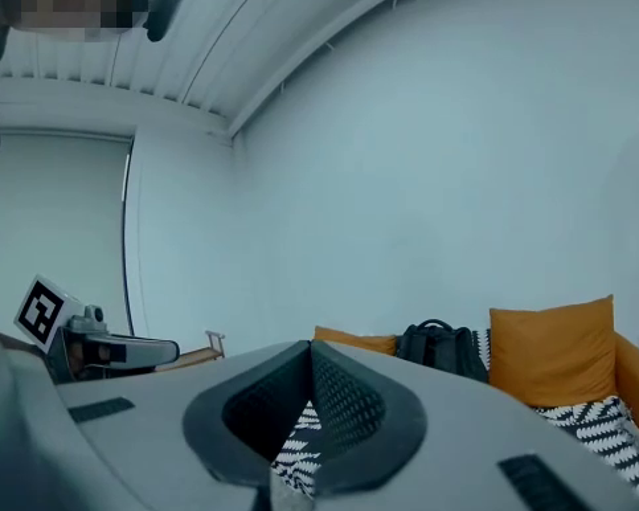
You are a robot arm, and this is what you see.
(1) Give the pixel coordinates of the backpack.
Solution: (x=441, y=348)
(2) what's the real distance the point at (x=263, y=238) to the point at (x=339, y=301)
Roughly is fine.
Solution: 0.9m
